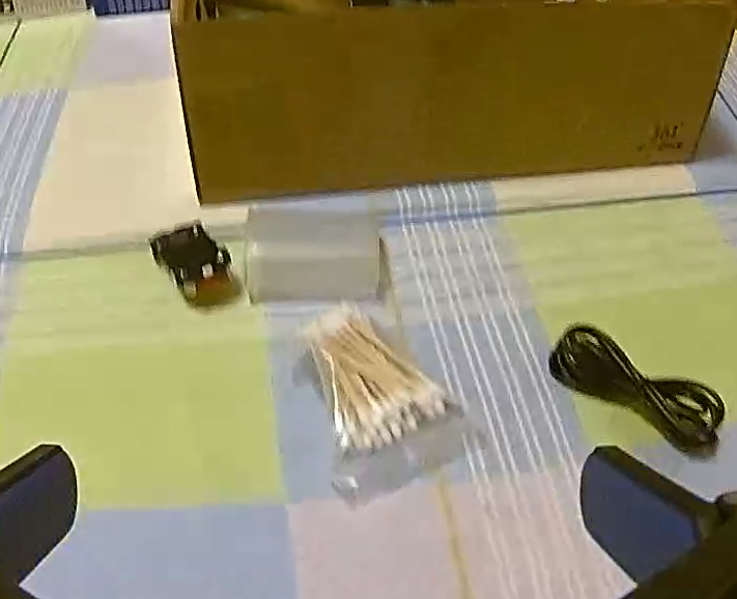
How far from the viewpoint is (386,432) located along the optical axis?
0.350m

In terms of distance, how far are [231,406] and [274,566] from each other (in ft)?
0.288

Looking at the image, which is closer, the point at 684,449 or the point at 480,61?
the point at 684,449

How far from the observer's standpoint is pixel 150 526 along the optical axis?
1.070 ft

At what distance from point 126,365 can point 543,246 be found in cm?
24.7

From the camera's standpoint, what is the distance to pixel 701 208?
47.8cm

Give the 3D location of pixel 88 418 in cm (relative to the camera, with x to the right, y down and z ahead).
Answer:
(-13.8, 6.0, 36.2)

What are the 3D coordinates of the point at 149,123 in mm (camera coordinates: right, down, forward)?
(-152, -122, 515)

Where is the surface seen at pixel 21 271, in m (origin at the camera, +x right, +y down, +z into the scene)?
(-0.204, -0.016, 0.424)

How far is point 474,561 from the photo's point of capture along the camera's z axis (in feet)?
1.054

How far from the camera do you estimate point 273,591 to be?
0.309 m

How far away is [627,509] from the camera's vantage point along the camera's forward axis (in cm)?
11.9

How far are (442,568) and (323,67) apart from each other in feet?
0.845

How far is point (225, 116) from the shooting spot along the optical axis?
41.2 cm

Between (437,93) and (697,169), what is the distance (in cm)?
20.9

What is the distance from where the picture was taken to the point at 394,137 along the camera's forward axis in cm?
44.4

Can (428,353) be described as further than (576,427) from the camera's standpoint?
Yes

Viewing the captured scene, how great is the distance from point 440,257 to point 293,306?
9.0cm

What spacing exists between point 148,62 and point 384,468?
1.252ft

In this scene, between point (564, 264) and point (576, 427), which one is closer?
point (576, 427)

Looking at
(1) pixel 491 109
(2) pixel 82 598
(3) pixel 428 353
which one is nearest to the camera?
(2) pixel 82 598

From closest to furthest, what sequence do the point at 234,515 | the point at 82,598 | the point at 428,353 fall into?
1. the point at 82,598
2. the point at 234,515
3. the point at 428,353

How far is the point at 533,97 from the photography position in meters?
0.436
